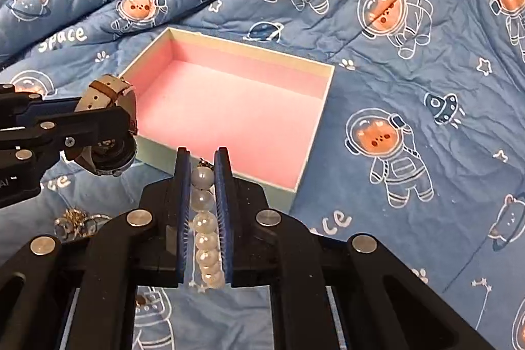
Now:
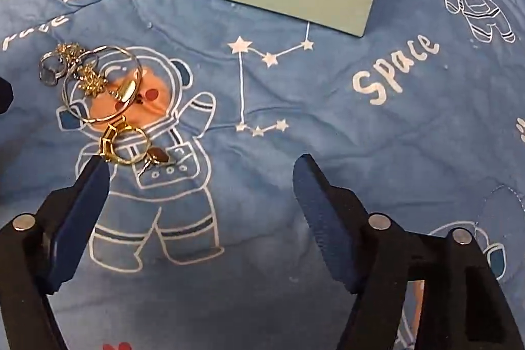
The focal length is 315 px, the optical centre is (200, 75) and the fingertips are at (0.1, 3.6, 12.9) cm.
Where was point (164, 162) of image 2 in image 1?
[144, 304]
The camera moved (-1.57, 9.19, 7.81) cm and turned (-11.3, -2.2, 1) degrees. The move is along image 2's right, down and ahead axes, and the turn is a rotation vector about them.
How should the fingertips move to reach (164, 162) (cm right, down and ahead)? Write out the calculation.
Match in image 1: (144, 304)
Lens distortion: too large to triangulate
Depth ≈ 14.3 cm
Right of the camera ≈ -1.7 cm
Down from the camera ≈ 4.1 cm
From the fingertips = (right, down, depth) - fingertips = (-1.7, 4.1, 14.3) - (0.1, 3.6, 12.9) = (-1.8, 0.5, 1.4) cm
Between the fingers? maybe
